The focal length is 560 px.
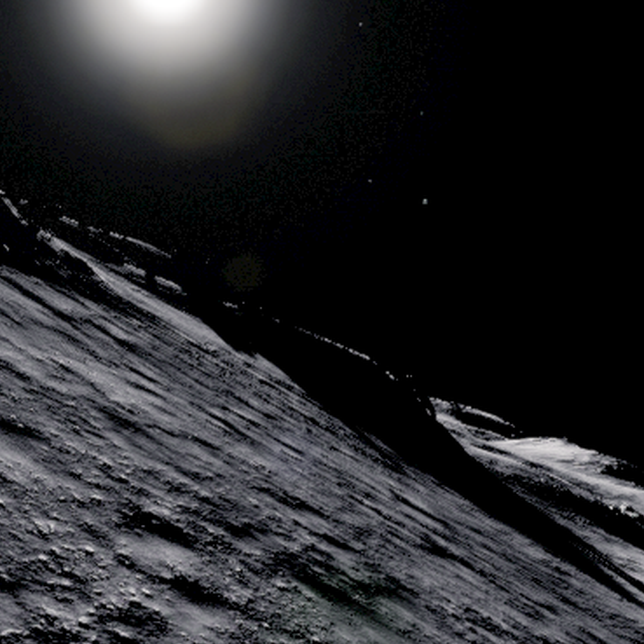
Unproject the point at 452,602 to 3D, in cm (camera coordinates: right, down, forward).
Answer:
(211, 470, 926)

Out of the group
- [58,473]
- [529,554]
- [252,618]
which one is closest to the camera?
[252,618]

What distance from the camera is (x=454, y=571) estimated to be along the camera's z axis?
1125 centimetres

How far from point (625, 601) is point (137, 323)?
19947mm

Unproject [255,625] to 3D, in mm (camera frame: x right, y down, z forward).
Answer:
(-660, 2949, 5183)

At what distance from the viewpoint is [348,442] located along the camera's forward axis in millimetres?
20141

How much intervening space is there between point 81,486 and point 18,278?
1064cm

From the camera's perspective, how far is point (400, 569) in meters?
9.37

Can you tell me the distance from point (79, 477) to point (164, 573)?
1.65 m

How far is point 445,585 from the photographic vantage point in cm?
999

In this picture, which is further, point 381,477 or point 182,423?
point 381,477

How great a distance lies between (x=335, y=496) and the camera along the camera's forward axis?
38.3ft

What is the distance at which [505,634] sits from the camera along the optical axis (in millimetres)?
9239

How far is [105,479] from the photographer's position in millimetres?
6324

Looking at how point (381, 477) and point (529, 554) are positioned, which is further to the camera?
point (529, 554)

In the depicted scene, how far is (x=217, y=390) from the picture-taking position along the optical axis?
15.7m

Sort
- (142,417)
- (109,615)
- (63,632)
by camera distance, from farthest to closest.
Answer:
1. (142,417)
2. (109,615)
3. (63,632)

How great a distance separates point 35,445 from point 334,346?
37.4 m

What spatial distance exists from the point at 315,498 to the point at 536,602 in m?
6.01

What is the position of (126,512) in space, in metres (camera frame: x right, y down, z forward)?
(-2.18, 2.12, 5.85)

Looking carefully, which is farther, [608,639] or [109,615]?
[608,639]

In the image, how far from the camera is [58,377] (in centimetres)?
888

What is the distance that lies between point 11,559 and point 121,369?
26.6ft
